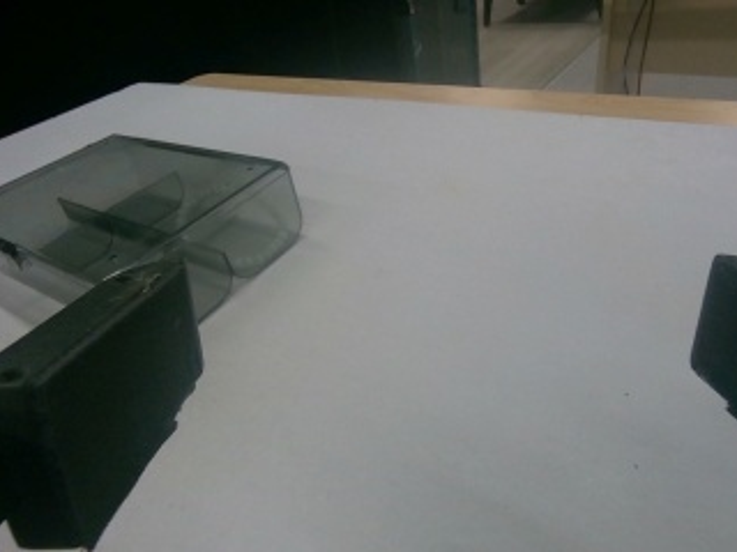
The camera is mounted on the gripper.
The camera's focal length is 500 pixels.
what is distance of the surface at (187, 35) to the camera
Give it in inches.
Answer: 42.0
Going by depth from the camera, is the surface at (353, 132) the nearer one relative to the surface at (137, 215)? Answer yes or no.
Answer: No.
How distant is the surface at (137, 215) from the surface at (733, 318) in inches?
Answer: 15.4
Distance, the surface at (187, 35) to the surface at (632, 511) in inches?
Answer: 46.2
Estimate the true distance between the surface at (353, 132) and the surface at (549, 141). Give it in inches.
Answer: 6.7
